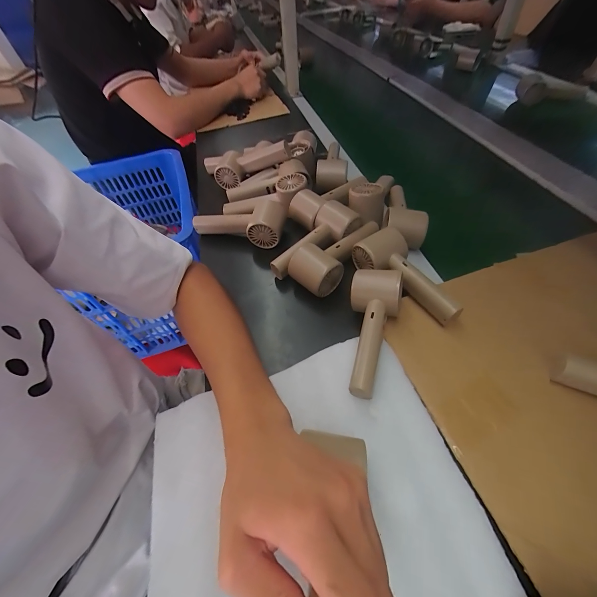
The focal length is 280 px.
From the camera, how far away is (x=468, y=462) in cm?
25.6

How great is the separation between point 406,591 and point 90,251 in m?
0.36

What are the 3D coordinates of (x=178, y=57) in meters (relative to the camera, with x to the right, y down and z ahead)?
(-0.412, -0.828, 0.954)

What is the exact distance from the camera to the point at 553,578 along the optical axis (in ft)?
0.67

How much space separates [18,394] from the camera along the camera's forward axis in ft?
0.63

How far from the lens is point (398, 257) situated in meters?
0.37

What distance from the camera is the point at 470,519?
0.755ft

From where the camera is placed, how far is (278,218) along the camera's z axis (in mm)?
496

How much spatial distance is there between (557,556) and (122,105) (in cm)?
107.6

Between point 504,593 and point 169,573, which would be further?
point 169,573

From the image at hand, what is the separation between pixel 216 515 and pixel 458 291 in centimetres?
37.4

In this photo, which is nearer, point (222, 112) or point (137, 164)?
point (137, 164)

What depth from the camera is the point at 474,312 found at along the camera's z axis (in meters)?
0.34

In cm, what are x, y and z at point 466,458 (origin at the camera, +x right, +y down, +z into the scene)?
(15.6, 14.8, 25.8)

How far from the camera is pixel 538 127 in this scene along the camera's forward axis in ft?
2.93

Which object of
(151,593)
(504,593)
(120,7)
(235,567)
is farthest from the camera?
(120,7)

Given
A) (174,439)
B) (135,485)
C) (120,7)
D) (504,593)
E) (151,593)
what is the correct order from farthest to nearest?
(120,7) → (135,485) → (174,439) → (151,593) → (504,593)

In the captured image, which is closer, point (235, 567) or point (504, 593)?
point (235, 567)

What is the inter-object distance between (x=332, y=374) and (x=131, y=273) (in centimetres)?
23.1

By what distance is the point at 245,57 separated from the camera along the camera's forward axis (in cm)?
88.8

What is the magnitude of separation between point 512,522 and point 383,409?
12.7 cm

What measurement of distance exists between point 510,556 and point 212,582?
0.24m

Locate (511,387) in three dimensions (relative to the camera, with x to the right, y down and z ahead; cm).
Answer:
(22.1, 9.2, 28.8)
